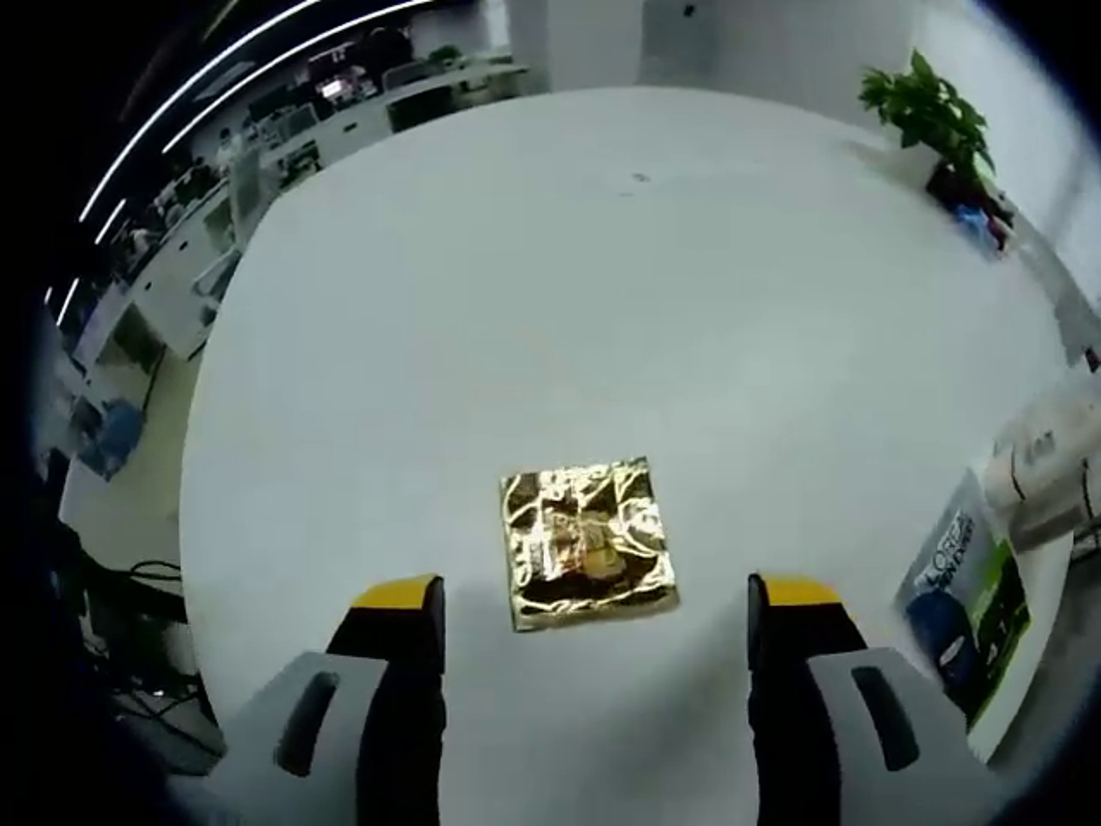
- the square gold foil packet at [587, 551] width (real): 6.2 centimetres
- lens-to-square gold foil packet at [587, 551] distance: 13.5 centimetres
